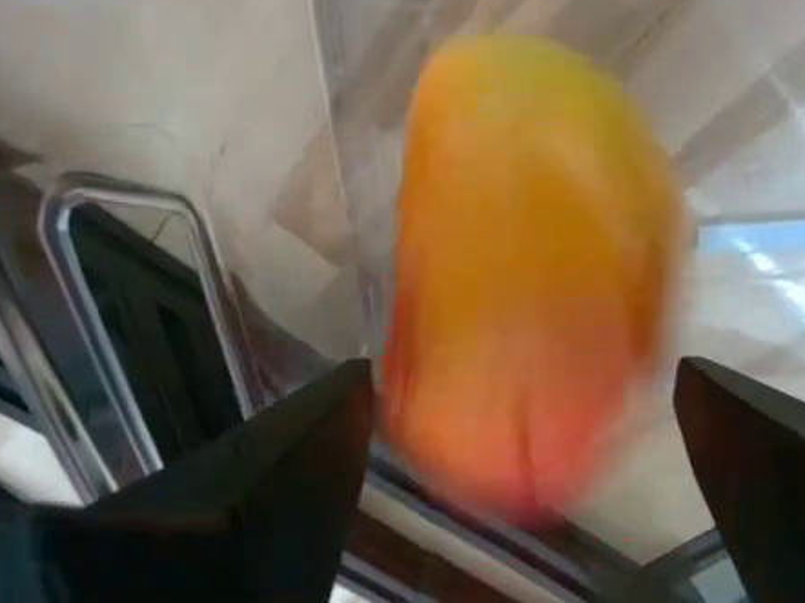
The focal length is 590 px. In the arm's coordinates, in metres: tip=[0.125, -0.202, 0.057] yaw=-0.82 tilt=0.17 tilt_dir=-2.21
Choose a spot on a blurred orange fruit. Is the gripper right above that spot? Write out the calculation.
Blurred orange fruit: at (523, 265)
Going straight down, the gripper lands at: (533, 368)
Gap right in the image: about -0.002 m
Gap up in the image: about 0.020 m
Image right, in the arm's axes = (cos(yaw), sin(yaw)) = (cos(-0.82), sin(-0.82)) = (0.682, -0.731)
Image up, in the arm's axes = (-sin(yaw), cos(yaw)) = (0.731, 0.682)
Move = gap right * image right + gap up * image up = -0.002 * (0.682, -0.731) + 0.020 * (0.731, 0.682) = (0.013, 0.015) m
Goal = tip + move = (0.125, -0.202) + (0.013, 0.015) = (0.138, -0.187) m
Length of the move = sqrt(0.013^2 + 0.015^2) = 0.01985 m
Lined up (within 0.02 m)? 0.01985 < 0.02, so yes
